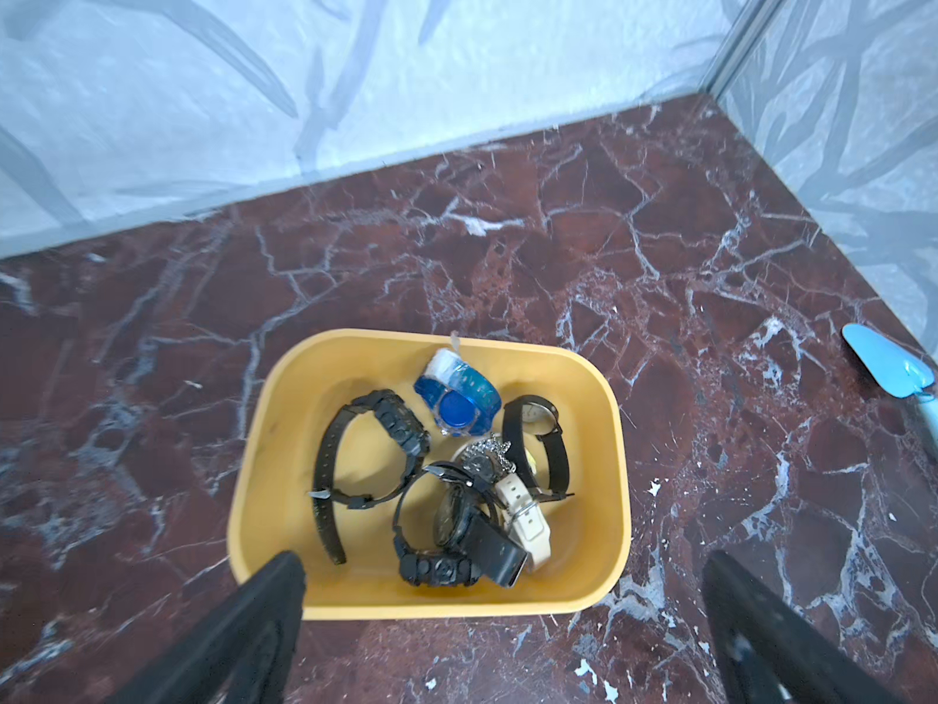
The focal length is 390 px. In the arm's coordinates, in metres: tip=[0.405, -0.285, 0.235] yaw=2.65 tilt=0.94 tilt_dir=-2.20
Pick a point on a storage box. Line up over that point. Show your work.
Storage box: at (434, 600)
Going straight down, the gripper lands at: (456, 562)
Error right in the image ≈ -0.012 m
Error up in the image ≈ -0.019 m
Image right, in the arm's axes = (cos(yaw), sin(yaw)) = (cos(2.65), sin(2.65)) = (-0.882, 0.472)
Image up, in the arm's axes = (-sin(yaw), cos(yaw)) = (-0.472, -0.882)
Move = error right × image right + error up × image up = -0.012 × (-0.882, 0.472) + (-0.019) × (-0.472, -0.882) = (0.020, 0.011) m
Goal = tip + move = (0.405, -0.285) + (0.020, 0.011) = (0.425, -0.274) m
Distance to move = √(0.020² + 0.011²) = 0.023 m
Already lined up (within 0.02 m)? 0.023 ≥ 0.02, so no
